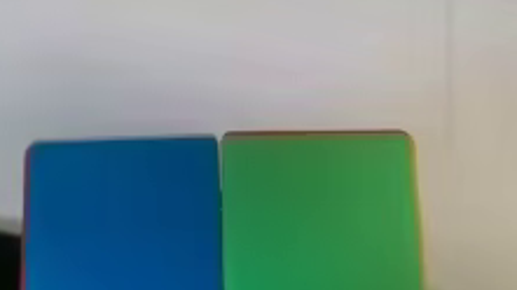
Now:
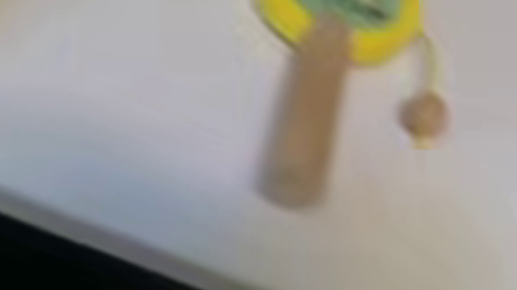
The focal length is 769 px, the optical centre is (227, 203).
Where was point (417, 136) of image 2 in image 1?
out of view
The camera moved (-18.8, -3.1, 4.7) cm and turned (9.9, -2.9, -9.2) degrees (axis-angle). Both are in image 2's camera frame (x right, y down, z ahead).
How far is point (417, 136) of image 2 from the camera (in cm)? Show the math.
Match in image 1: out of view, so can't triangulate
Depth ~ 21.6 cm
